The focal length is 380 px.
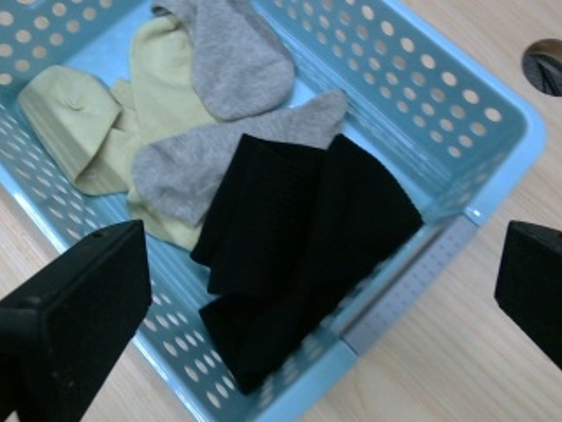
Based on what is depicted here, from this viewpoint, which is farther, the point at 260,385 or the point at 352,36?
the point at 352,36

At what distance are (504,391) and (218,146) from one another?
0.23 meters

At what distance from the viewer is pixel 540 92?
0.28 metres

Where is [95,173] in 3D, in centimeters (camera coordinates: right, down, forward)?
(-12.8, -2.6, 26.5)

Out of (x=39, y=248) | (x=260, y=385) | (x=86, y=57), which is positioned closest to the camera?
(x=260, y=385)

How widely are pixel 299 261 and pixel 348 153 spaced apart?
6.6 cm

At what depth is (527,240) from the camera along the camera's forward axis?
8.1 centimetres

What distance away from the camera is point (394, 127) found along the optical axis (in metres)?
0.27

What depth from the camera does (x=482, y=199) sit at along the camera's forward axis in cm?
17.3

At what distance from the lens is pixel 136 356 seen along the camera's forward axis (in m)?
0.24

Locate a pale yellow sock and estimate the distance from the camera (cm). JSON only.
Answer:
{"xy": [95, 118], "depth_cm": 26.7}

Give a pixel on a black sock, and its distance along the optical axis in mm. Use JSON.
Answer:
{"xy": [308, 234], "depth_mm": 204}

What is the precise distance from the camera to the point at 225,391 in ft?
0.61

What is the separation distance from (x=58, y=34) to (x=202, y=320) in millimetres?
225

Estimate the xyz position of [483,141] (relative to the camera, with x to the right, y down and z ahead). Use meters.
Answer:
(0.116, -0.040, 0.215)

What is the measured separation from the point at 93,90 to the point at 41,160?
66mm

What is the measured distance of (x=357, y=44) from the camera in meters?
0.24

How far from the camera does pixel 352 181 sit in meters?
0.21
